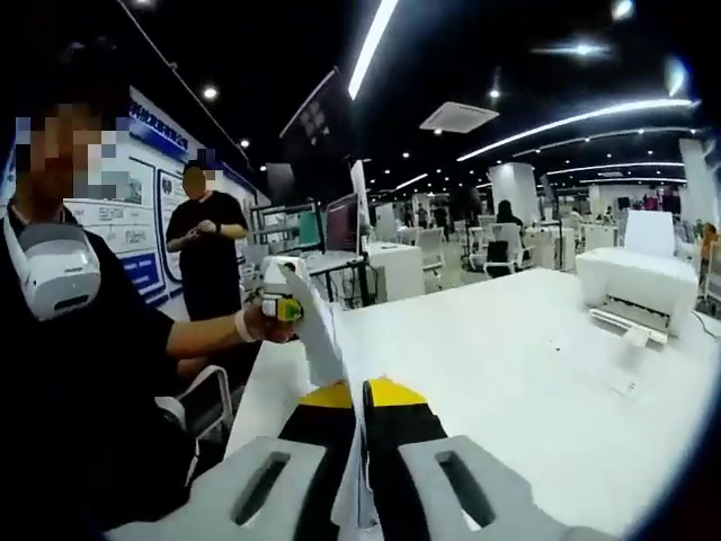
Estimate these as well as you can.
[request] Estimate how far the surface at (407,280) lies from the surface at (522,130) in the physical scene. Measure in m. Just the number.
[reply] 3.73
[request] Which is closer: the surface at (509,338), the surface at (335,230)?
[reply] surface at (509,338)
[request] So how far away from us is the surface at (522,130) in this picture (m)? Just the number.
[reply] 2.96
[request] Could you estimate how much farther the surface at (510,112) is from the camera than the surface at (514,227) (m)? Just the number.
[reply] 0.62
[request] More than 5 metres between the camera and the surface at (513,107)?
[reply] no
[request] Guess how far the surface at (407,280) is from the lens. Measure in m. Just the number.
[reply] 2.17
